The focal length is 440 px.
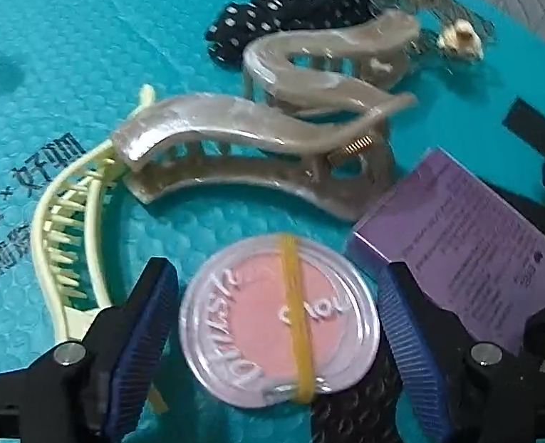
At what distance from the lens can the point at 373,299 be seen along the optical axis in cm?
12.5

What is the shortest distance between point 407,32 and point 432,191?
0.063m

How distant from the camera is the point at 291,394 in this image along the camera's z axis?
0.112m

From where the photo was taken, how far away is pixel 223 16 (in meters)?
0.163

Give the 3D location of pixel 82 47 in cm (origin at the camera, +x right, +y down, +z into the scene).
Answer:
(-8.6, -7.5, 17.2)

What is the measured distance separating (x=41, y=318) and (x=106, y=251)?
3.1 cm

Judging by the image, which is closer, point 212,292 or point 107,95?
point 212,292

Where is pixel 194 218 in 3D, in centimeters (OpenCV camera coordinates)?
(-2.5, -0.1, 14.2)

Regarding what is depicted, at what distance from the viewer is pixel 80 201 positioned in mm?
132

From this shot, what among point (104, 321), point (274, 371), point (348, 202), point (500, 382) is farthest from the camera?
point (348, 202)

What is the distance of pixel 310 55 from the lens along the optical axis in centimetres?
13.7

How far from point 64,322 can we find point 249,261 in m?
0.055

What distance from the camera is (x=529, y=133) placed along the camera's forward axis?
173 millimetres

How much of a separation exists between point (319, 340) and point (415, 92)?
117 millimetres

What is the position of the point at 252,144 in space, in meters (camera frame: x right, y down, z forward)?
(-0.006, -0.022, 0.124)

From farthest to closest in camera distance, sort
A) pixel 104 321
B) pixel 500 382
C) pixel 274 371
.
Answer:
pixel 274 371, pixel 104 321, pixel 500 382

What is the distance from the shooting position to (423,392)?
81 mm

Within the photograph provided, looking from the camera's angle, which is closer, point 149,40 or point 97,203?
point 97,203

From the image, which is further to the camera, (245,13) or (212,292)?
(245,13)

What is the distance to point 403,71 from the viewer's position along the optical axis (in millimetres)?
167

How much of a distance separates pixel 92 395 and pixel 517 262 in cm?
12.3

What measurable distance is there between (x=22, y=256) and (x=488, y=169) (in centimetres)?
17.7

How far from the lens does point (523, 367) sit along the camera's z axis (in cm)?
7.4
